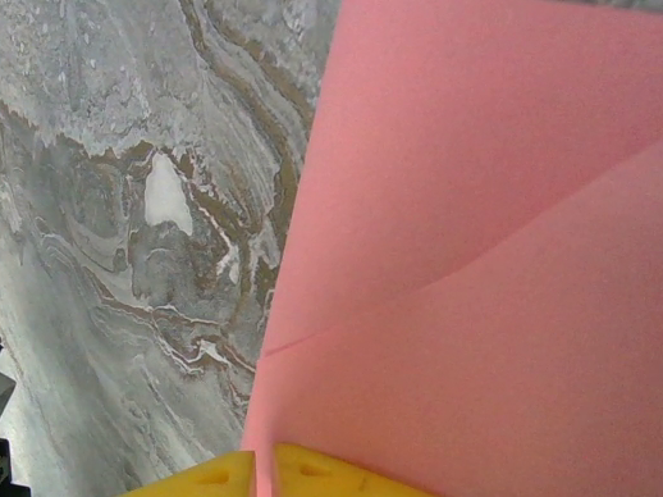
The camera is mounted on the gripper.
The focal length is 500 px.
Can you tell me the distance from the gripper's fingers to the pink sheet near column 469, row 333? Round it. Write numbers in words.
Five centimetres.

